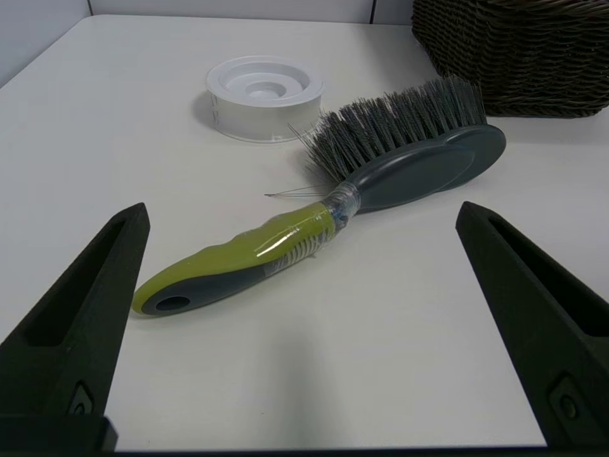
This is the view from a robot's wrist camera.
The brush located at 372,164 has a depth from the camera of 10.4in.
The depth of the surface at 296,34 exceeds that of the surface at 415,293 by 12.7in.
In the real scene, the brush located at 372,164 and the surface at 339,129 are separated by 1.8in, point to point.
